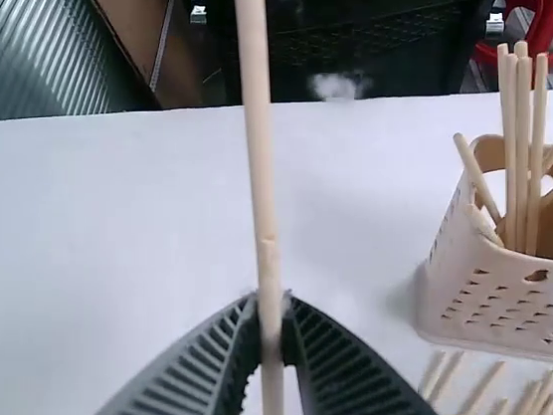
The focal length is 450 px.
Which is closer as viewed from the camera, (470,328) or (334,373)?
(334,373)

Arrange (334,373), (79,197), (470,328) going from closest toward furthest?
(334,373) → (470,328) → (79,197)

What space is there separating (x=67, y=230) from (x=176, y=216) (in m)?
0.105

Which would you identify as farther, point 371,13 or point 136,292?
point 371,13

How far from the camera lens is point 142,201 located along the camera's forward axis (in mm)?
447

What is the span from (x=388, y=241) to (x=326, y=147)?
4.82 inches

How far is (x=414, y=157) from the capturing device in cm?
44.5

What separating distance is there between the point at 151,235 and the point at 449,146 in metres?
0.304

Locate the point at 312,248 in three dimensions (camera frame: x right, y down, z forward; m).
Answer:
(0.033, 0.037, 0.400)

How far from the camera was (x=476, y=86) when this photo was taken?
1448 millimetres

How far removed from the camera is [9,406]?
352 millimetres

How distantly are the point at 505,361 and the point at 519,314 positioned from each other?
0.067 meters

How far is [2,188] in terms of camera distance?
472 mm

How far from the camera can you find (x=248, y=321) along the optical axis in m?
0.116

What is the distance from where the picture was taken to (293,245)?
0.404m

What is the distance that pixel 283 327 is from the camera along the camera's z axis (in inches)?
4.89

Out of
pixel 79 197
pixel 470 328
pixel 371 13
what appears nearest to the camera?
pixel 470 328

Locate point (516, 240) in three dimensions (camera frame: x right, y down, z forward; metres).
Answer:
(0.146, 0.020, 0.269)

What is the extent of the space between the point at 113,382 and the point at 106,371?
0.011 metres

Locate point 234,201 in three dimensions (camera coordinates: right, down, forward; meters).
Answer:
(-0.041, -0.006, 0.438)

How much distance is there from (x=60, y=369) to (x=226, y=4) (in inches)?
21.99

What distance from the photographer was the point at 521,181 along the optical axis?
253 millimetres

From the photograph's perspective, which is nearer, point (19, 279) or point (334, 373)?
point (334, 373)
